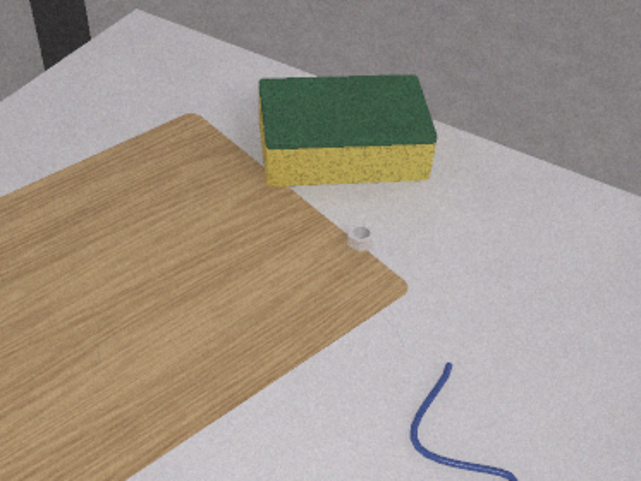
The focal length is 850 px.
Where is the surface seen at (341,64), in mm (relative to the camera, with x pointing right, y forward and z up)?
(52, 2155, 436)

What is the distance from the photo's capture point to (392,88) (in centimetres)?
60.9

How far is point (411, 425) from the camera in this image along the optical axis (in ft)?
1.478

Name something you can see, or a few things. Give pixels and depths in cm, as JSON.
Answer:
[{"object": "sponge", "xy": [344, 129], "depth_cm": 57.2}]

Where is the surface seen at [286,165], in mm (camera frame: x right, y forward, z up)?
(-23, 573, 50)

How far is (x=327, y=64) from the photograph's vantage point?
215.2 centimetres

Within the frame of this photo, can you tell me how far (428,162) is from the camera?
0.585 meters

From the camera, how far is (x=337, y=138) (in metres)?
0.566

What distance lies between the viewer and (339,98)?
0.597 meters

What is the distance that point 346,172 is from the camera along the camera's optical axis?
0.583 m

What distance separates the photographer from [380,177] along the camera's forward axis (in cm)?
59.0
